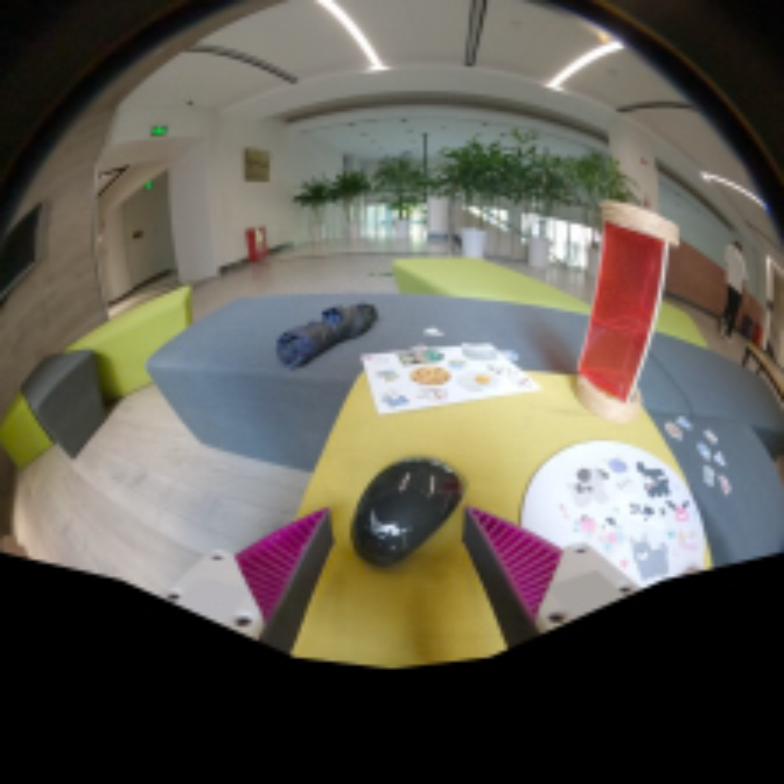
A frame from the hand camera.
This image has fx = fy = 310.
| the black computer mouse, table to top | 3.3 centimeters |
